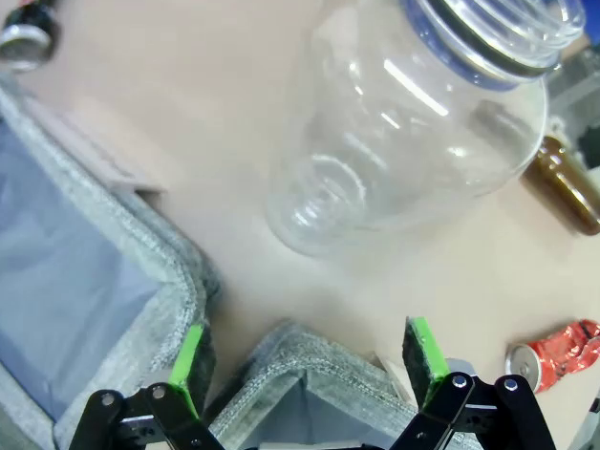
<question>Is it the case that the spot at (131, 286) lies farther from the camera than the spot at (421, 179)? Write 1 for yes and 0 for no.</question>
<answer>0</answer>
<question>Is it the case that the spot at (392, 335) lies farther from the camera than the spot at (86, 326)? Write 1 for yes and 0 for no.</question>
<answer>1</answer>
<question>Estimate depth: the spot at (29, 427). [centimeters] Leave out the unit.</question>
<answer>18.3</answer>
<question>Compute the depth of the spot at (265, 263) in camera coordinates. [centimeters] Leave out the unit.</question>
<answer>25.2</answer>
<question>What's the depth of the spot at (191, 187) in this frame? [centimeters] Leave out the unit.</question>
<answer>25.2</answer>
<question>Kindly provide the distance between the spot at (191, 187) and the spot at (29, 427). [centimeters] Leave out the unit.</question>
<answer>24.8</answer>
